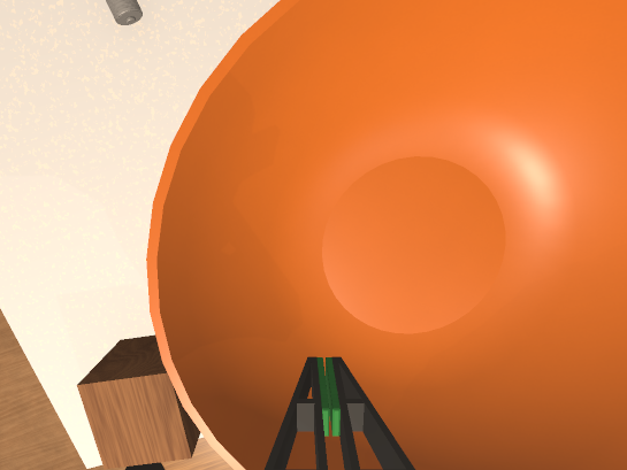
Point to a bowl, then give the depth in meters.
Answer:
(429, 235), 0.164 meters

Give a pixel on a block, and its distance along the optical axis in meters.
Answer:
(136,407), 0.139 meters

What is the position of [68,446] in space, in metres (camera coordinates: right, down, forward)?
(-0.595, 0.514, 0.856)

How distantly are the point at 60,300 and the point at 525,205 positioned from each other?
0.690 ft

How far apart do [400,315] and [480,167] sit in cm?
7.2

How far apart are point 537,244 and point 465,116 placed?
0.209 ft

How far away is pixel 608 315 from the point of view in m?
0.151

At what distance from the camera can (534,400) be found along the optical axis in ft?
0.512

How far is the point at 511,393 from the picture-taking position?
6.32 inches

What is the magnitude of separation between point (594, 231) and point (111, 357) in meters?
0.204

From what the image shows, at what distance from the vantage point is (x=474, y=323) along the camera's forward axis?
0.565ft

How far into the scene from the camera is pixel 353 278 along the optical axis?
6.55 inches

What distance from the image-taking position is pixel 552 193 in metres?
0.156

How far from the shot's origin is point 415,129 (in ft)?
0.501

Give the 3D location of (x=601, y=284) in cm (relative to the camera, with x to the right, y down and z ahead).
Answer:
(11.3, 2.0, 15.3)

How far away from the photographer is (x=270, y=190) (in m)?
0.142
